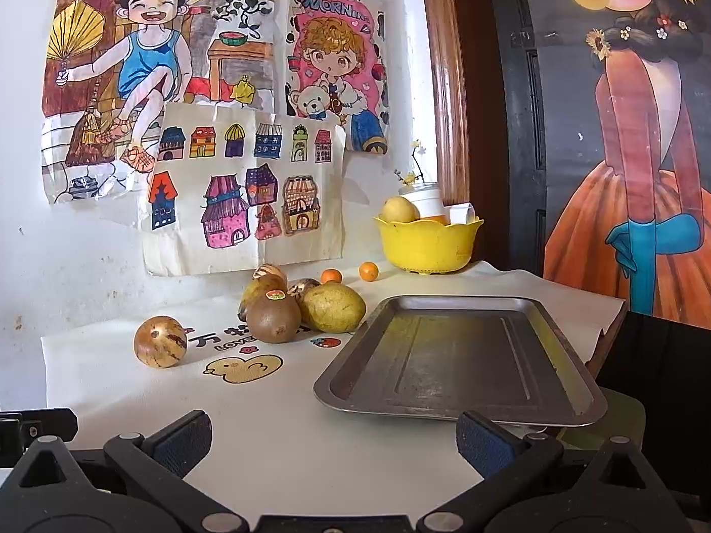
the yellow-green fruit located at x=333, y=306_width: 6.8 cm
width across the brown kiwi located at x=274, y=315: 5.6 cm
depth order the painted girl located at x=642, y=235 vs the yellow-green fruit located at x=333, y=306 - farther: The painted girl
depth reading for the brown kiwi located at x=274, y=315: 37.1 cm
